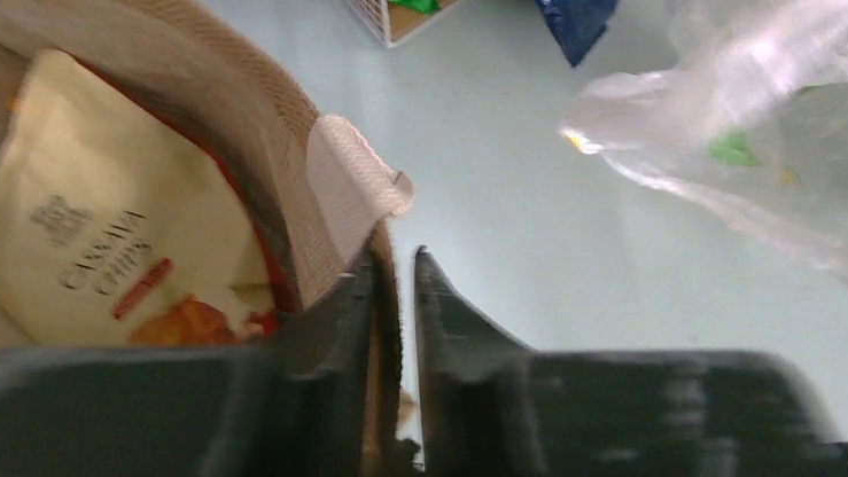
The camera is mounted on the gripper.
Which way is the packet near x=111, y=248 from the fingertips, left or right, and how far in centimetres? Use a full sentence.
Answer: Taken left-right from the claw, the packet near x=111, y=248 is located 16.1cm left.
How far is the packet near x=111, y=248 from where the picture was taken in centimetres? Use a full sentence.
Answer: The packet near x=111, y=248 has a depth from the camera of 27.7cm.
